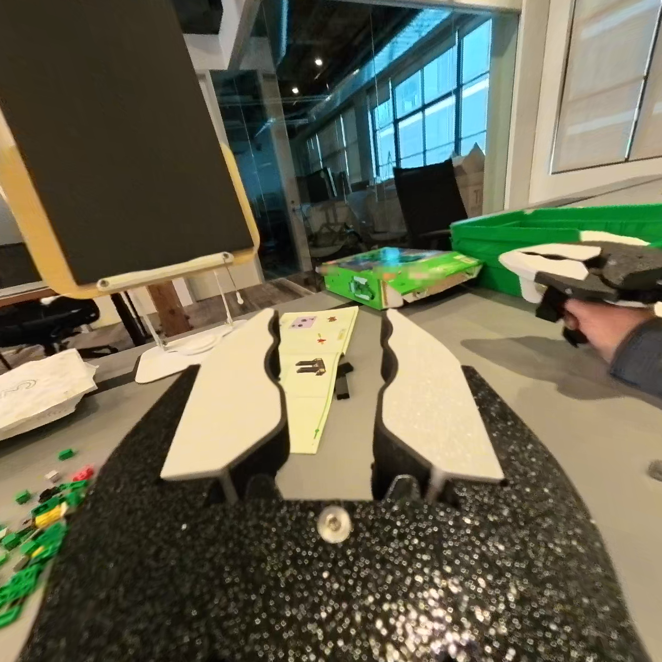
Q: Distance of the surface at (x=644, y=474) from the lens, in mm?
A: 207 mm
Q: Answer this for the image: the surface at (x=243, y=119) closer to the camera than the surface at (x=5, y=190)?
A: no
Q: What's the depth to the surface at (x=382, y=16), in mm?
A: 3434 mm
Q: Which is closer: the surface at (x=232, y=460), the surface at (x=271, y=351)?
A: the surface at (x=232, y=460)
Q: The surface at (x=271, y=351) from the surface at (x=644, y=474), distance, in mm?
A: 295 mm
Q: distance from the surface at (x=5, y=190) to the surface at (x=232, y=460), in mm?
A: 612 mm
Q: Can you measure the surface at (x=271, y=297) to the surface at (x=382, y=16), in mm?
A: 3737 mm
